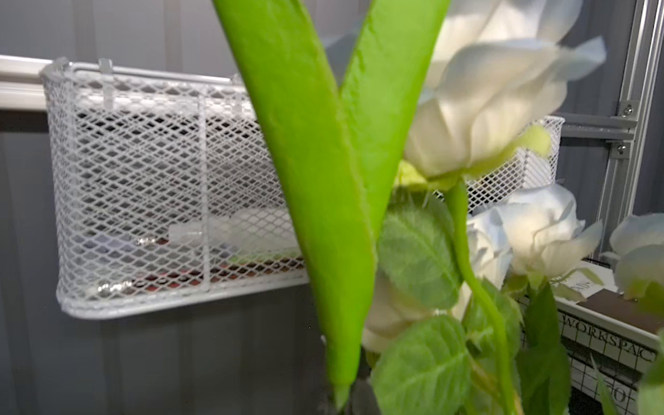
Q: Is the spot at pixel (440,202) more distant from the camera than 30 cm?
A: no
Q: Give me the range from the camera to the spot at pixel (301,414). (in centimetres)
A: Estimated at 41.2 cm.
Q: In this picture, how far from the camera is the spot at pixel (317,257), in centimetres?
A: The spot at pixel (317,257) sits about 7.3 cm away.
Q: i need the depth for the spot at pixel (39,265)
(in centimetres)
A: Roughly 25.8 cm.
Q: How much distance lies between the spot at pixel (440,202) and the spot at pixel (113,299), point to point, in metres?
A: Roughly 0.158 m in a straight line.
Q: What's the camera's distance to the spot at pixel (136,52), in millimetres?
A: About 250 mm from the camera.
